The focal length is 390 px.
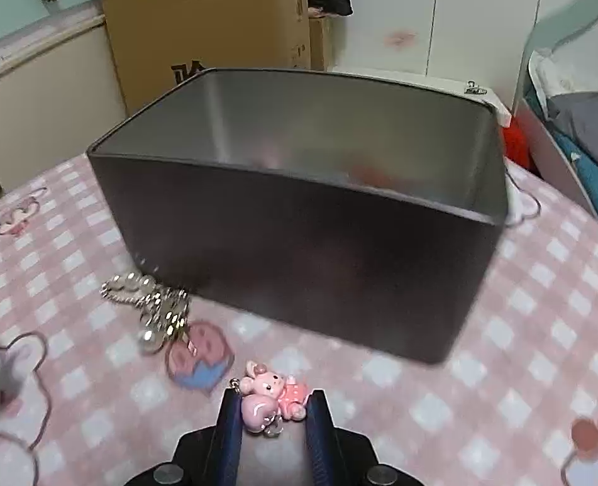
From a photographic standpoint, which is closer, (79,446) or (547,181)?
(79,446)

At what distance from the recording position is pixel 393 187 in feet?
0.648

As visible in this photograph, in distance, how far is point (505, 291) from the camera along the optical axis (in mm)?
157

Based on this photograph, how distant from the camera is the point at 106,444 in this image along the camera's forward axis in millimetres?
110

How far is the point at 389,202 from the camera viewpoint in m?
0.095

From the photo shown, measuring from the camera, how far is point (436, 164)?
17.8cm

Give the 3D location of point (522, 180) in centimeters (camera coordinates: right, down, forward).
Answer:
(14.2, -4.5, 21.7)

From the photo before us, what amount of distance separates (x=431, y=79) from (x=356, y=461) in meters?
1.476

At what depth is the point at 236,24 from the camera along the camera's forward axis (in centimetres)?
74.6

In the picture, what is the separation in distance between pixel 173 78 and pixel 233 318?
877 mm

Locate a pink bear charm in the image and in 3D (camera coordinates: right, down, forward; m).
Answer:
[273,395], at (-0.008, 0.050, 0.122)

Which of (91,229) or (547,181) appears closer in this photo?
(91,229)

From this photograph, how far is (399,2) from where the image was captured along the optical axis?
1.208m

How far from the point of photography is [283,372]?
0.132 m

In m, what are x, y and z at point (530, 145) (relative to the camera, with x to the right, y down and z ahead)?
(0.813, -0.374, 1.172)

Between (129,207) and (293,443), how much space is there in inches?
4.04

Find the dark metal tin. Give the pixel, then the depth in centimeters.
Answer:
(305, 249), 11.8 centimeters

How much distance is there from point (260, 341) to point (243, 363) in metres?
0.011

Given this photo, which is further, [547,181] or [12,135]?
[547,181]
